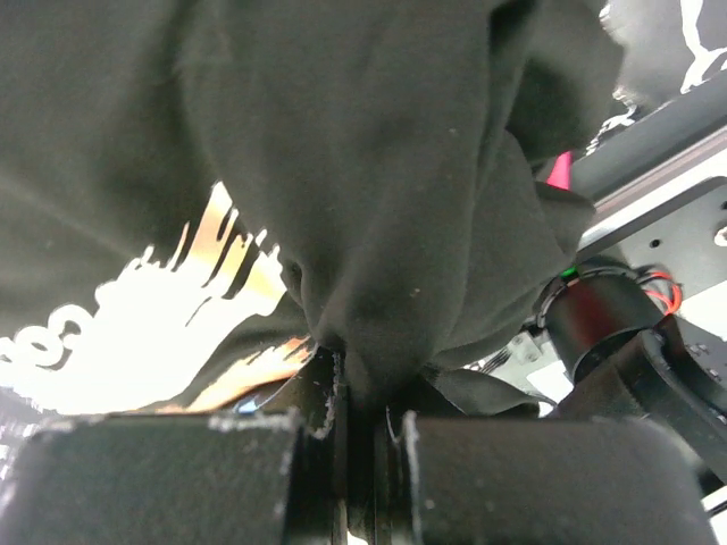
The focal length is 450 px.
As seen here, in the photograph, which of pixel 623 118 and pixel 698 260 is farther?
pixel 698 260

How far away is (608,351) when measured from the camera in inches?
9.07

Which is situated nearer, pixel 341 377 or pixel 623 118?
pixel 341 377

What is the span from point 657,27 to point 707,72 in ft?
0.12

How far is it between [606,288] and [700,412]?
0.10 m

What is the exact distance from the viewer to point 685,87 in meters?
0.22

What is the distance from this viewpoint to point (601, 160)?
0.25 metres

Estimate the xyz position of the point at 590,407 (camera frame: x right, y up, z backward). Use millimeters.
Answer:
(98, -57, -195)

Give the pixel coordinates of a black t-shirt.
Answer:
(341, 169)

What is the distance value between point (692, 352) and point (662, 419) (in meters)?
0.19

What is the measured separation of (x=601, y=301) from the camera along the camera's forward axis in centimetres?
25.1

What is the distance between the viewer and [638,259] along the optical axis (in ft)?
0.88

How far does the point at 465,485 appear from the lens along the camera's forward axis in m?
0.03

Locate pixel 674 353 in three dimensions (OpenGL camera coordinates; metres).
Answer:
(0.128, -0.032, -0.185)

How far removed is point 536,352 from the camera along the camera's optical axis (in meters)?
0.31

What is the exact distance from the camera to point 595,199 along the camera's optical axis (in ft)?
0.87

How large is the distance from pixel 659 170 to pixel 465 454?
0.28m
